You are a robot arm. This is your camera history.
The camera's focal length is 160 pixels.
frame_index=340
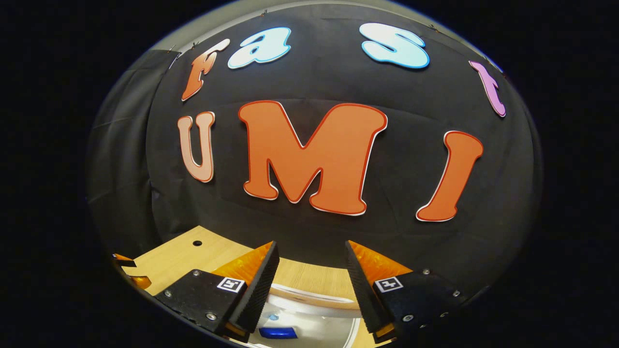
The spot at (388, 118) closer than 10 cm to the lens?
Nope
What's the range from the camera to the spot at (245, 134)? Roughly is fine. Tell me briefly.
I'd estimate 38 cm.
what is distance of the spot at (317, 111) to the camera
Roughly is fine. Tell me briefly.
Roughly 32 cm.
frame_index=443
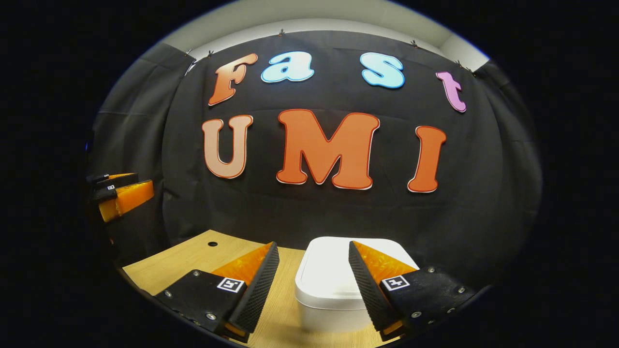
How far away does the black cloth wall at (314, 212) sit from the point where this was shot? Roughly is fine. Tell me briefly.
It's roughly 60 cm from the lens.
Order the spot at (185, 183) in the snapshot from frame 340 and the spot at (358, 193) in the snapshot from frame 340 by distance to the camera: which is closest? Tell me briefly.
Looks like the spot at (358, 193) in the snapshot from frame 340.
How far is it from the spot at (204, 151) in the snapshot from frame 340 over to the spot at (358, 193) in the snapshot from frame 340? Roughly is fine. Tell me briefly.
Roughly 53 cm.
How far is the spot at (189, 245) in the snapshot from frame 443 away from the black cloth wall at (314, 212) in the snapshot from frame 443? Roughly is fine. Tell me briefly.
It's about 65 cm.
